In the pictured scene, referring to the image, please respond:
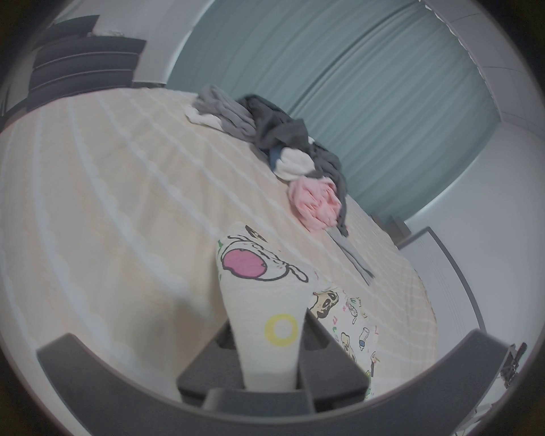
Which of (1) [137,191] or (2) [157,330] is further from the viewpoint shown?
(1) [137,191]

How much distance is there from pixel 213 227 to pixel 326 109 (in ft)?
4.668

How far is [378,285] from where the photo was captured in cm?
41.4

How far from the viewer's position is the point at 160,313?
0.297 feet

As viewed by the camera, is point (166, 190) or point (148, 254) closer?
point (148, 254)

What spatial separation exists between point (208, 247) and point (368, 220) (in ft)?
3.839

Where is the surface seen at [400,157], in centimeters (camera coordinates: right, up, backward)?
(124.8, 58.4, -107.4)

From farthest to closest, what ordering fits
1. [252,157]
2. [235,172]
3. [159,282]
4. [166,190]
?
1. [252,157]
2. [235,172]
3. [166,190]
4. [159,282]

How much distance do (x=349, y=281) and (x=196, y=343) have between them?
33.4 centimetres

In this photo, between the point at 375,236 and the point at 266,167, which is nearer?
the point at 266,167

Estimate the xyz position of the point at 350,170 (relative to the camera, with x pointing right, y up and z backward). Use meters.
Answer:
(0.772, 0.465, -1.304)

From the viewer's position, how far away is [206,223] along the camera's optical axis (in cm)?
17.6

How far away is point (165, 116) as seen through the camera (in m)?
0.251

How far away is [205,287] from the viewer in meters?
0.130

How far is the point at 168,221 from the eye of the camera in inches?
5.69

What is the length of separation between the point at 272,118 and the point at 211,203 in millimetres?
330

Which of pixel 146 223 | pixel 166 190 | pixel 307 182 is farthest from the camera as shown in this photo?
pixel 307 182

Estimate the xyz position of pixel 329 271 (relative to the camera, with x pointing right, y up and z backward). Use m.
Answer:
(0.119, -0.111, -0.284)

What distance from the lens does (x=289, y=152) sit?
37.4 cm

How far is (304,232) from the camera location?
0.315m

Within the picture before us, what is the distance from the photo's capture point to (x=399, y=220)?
1426 millimetres

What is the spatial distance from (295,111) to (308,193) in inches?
48.16

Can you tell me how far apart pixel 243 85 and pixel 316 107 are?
0.719 m
